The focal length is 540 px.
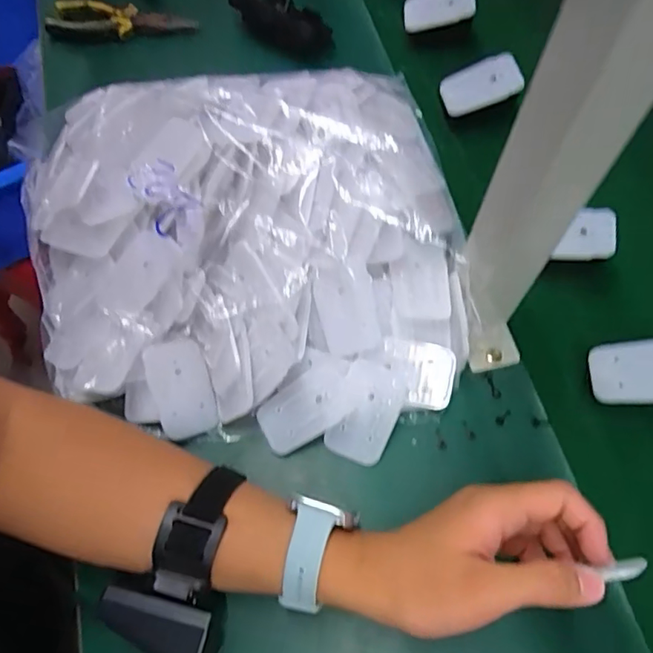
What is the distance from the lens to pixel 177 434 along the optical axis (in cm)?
37.8

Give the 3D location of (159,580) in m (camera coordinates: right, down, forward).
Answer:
(-0.096, 0.146, 0.298)

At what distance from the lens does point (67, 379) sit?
0.375 m

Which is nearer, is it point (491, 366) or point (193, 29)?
point (491, 366)

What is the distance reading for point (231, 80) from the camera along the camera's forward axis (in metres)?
0.427

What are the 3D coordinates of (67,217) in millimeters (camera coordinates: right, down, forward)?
(-195, -81, 409)

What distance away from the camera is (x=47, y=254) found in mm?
430

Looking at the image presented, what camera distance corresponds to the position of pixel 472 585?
263 mm

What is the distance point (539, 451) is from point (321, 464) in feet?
0.512

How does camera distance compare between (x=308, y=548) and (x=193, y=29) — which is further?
(x=193, y=29)

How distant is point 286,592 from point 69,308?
25.8cm

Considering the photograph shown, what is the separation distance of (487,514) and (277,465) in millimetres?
156

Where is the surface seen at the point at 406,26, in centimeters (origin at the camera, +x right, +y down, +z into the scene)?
(8.2, -30.8, 58.1)

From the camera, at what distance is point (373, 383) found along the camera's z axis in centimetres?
38.1

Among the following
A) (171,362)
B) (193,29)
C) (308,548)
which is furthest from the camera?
(193,29)

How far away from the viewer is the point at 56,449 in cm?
30.6

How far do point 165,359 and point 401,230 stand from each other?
0.191m

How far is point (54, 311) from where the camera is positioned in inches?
15.83

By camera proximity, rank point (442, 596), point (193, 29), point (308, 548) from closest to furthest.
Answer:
point (442, 596)
point (308, 548)
point (193, 29)

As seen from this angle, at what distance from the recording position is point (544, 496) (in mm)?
292

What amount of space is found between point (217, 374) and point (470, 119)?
0.338m

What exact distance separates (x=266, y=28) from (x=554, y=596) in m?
0.557
